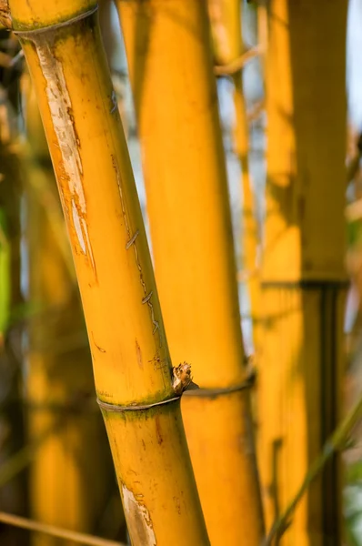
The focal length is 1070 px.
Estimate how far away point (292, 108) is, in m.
1.391
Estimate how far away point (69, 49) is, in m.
0.922
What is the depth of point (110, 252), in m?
0.948
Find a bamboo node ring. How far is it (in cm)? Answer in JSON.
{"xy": [134, 407], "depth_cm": 98.0}
